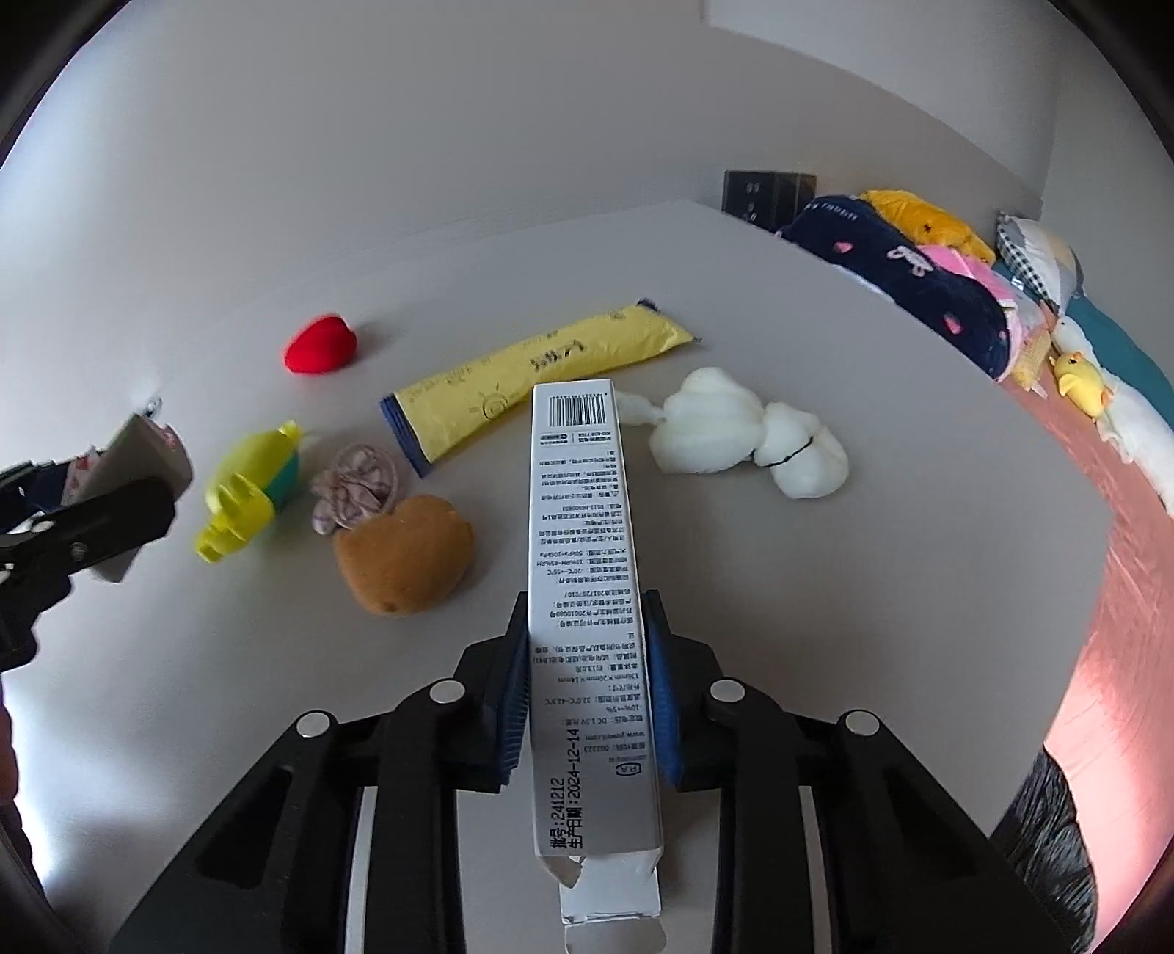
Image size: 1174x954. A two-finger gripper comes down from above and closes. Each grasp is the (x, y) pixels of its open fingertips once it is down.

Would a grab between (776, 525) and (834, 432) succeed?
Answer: Yes

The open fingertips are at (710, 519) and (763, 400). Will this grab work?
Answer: Yes

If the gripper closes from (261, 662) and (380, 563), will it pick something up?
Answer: No

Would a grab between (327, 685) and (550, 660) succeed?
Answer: No

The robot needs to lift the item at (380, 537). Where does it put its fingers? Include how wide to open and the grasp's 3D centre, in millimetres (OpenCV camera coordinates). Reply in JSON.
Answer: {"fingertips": [[325, 590], [519, 542]], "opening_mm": 73, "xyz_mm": [-58, 24, 142]}

